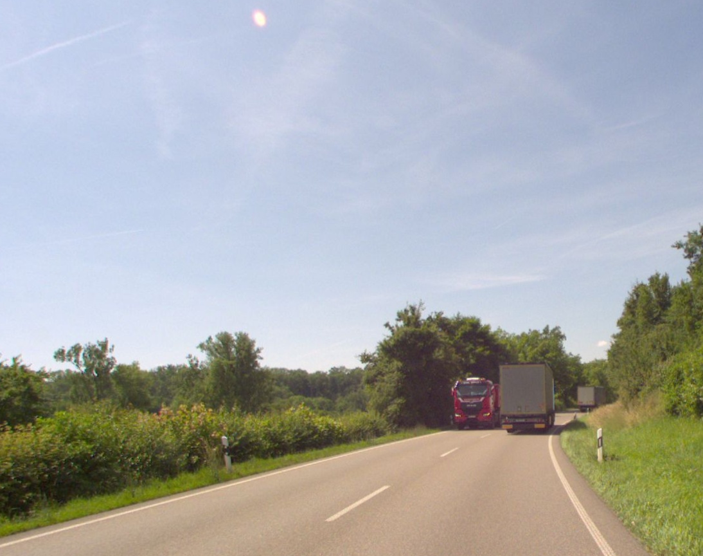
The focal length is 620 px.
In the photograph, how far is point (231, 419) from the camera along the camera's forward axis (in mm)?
20971

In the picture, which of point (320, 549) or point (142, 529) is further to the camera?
point (142, 529)

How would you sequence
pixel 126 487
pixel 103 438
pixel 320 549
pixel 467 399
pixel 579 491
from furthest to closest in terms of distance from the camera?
1. pixel 467 399
2. pixel 103 438
3. pixel 126 487
4. pixel 579 491
5. pixel 320 549

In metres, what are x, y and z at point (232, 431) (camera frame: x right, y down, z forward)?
(-3.73, 4.92, 20.96)

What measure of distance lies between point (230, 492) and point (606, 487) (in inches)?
280

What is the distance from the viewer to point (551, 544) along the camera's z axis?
628cm

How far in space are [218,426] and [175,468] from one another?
3.78 m

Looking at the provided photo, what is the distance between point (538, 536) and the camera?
662 centimetres

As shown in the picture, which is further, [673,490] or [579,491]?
[579,491]

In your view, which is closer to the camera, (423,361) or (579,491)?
(579,491)

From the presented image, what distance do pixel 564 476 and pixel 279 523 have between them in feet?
22.6

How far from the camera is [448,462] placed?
17050 millimetres

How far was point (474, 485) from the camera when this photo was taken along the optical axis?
1167cm

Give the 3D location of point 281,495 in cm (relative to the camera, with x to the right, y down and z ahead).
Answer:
(-128, 395, 1161)

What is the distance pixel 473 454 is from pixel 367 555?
47.3 ft

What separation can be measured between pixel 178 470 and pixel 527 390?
20.4m

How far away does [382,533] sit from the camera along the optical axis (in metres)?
7.37

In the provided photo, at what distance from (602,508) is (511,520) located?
162 cm

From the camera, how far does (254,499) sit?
11.0m

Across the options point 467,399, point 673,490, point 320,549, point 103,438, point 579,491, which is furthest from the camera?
point 467,399

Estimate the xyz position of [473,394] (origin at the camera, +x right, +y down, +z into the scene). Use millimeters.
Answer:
(8453, 7768, 41918)

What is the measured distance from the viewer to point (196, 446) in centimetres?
1826

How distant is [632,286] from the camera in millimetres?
67982
